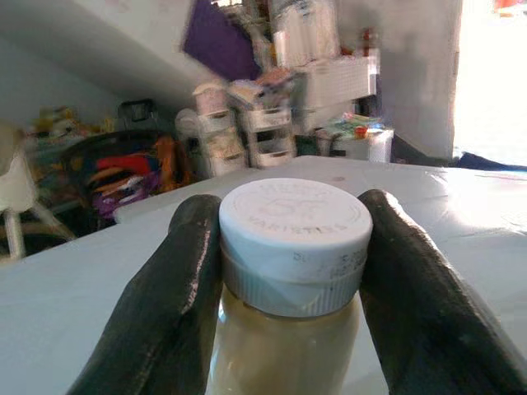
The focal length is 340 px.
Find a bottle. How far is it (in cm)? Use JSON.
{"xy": [295, 234], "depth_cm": 6.8}
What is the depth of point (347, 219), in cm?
7.7
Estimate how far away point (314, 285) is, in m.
0.069
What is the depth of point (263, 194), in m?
0.090
